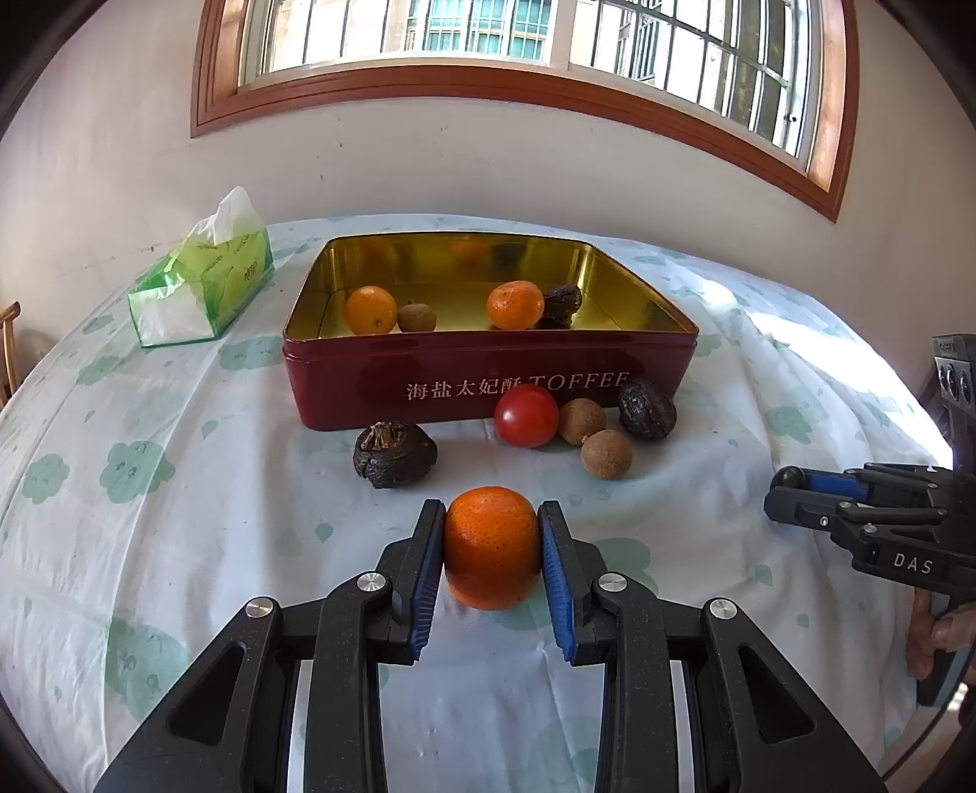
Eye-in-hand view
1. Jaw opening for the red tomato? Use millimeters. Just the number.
30
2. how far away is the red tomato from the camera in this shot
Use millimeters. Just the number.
171
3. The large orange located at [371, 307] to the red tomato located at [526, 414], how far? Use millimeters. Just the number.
125
